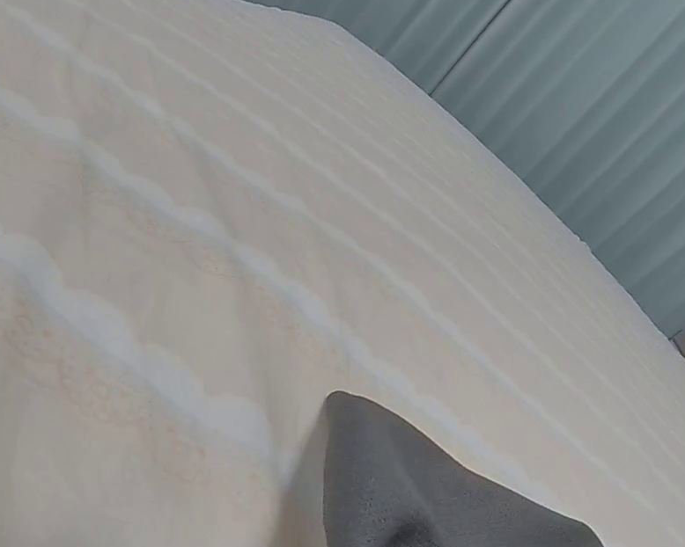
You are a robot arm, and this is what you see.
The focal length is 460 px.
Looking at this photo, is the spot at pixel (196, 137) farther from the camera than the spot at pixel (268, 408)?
yes
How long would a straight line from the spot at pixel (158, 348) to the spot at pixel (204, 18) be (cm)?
46.2 centimeters
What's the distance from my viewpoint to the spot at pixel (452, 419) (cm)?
21.5 centimeters
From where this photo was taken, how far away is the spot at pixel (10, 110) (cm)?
17.6 centimeters
